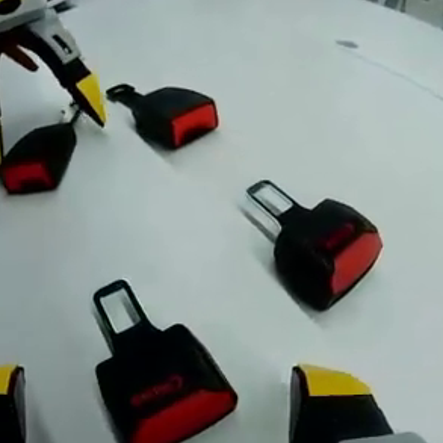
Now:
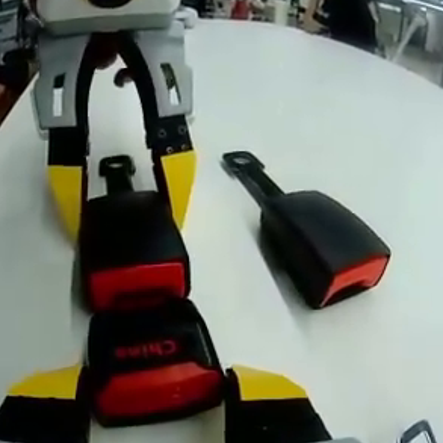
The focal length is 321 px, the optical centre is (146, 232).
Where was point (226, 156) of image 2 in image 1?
[108, 91]
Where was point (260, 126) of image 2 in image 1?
[134, 65]
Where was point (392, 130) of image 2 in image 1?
[252, 33]
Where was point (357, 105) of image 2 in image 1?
[221, 23]
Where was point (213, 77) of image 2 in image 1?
[97, 43]
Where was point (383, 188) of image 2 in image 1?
[234, 73]
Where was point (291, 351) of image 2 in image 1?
[163, 174]
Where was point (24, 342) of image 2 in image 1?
[5, 228]
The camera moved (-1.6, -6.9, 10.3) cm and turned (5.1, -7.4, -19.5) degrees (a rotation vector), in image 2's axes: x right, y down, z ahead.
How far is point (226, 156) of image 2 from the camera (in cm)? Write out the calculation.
In image 1: (108, 91)
Lens distortion: too large to triangulate
Estimated depth ≈ 26.9 cm
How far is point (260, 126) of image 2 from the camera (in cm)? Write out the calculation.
In image 1: (134, 65)
Lens distortion: too large to triangulate
Estimated depth ≈ 32.9 cm
